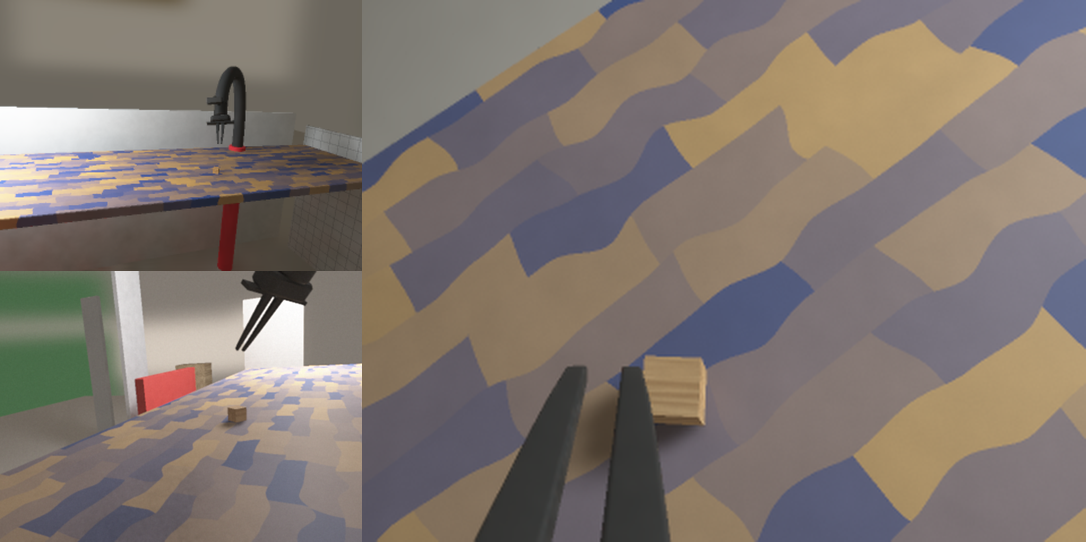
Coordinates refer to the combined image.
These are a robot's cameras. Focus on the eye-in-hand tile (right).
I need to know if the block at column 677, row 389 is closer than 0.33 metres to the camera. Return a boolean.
True

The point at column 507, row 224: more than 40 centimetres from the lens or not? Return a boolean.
False

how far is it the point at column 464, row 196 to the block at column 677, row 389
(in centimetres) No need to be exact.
16 centimetres

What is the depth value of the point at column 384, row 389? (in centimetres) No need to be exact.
28 centimetres

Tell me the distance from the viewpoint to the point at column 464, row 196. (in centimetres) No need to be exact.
31 centimetres

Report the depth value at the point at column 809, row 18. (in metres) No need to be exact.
0.34 metres

